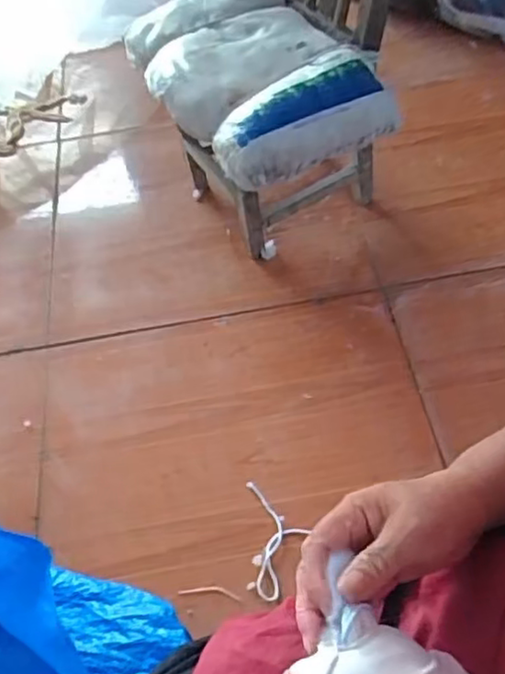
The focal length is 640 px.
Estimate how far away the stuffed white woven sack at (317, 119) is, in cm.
96.1
